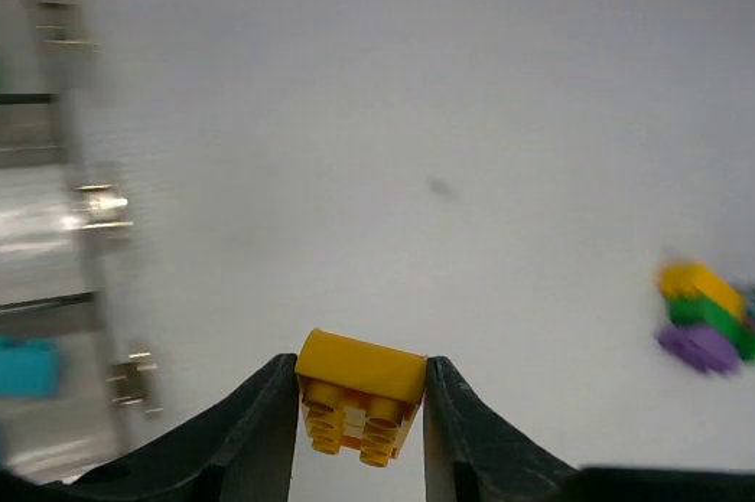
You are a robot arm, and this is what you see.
- In which horizontal direction must the purple lego brick at (697,345) be translated to be centred in the frame?
- left
- Horizontally speaking, does the green brick at (686,310) need to move left or right to be in the middle of the image?
- left
